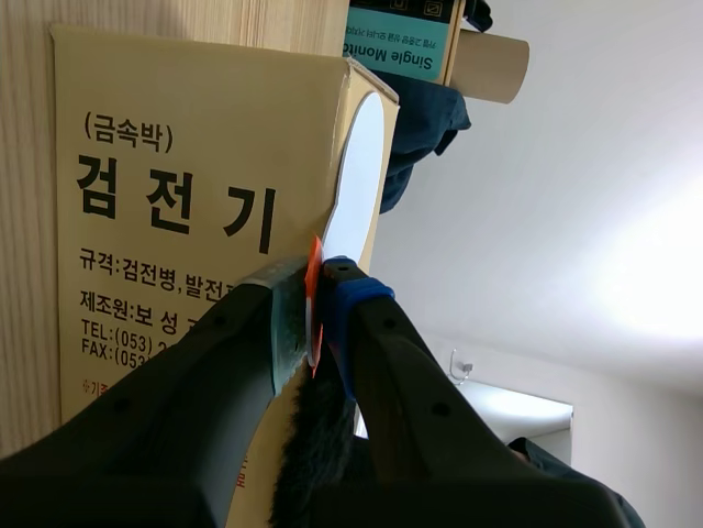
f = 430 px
The depth at pixel (494, 271) is 1.75 m.
In terms of distance to the camera, between pixel (557, 420) and pixel (611, 253) the larger belongs to pixel (557, 420).
Along the camera's viewing axis, pixel (422, 310) is 2.25 m out.
Looking at pixel (503, 433) and pixel (598, 311), what sits nearer the lens is pixel (598, 311).
The z-distance from the camera to pixel (566, 188) is 1.27 m.
